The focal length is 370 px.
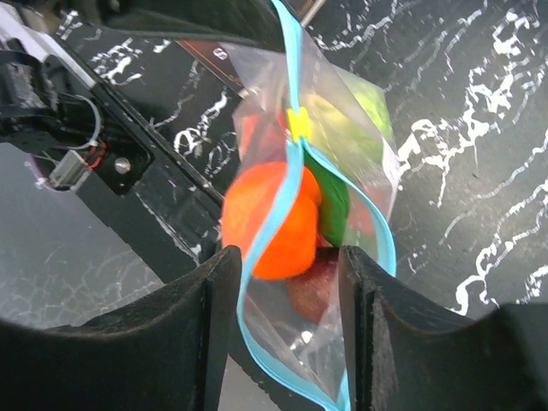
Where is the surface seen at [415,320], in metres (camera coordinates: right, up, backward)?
(0.027, -0.022, -0.069)

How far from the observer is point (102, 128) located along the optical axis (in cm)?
46.9

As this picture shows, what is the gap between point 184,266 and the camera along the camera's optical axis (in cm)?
46.1

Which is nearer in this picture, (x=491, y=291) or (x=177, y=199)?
(x=491, y=291)

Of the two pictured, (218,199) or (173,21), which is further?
(218,199)

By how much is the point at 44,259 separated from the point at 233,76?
13.92 inches

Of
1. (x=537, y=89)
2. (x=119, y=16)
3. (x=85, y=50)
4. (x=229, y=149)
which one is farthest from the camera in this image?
(x=85, y=50)

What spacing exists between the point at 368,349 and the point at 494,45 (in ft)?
1.228

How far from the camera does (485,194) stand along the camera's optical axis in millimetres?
357

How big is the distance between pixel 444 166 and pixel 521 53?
131mm

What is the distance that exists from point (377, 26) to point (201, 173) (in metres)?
0.254

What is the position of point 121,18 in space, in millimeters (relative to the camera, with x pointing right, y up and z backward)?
(-64, 79, -164)

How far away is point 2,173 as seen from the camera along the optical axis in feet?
1.773

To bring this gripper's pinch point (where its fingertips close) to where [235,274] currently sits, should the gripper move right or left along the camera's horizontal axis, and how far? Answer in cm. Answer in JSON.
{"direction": "left", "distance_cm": 2.1}

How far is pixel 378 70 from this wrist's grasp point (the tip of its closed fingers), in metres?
0.303

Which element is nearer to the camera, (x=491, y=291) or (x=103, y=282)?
(x=491, y=291)

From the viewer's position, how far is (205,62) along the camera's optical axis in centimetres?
44.2

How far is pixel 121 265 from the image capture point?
19.25 inches

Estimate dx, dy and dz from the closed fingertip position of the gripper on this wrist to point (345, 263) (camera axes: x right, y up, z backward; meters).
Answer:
(0.019, -0.002, 0.020)

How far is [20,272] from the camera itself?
1.772 ft

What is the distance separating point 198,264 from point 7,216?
0.293 meters

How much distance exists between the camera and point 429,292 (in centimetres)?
37.7

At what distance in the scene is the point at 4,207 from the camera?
542mm

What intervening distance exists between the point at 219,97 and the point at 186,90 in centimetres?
4.4

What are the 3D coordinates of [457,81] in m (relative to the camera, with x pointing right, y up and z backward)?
(0.187, 0.126, -0.361)

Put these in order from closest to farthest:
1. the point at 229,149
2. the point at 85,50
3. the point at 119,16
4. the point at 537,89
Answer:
the point at 119,16 → the point at 537,89 → the point at 229,149 → the point at 85,50

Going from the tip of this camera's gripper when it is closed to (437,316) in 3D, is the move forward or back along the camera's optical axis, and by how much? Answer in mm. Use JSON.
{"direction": "back", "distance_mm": 77}
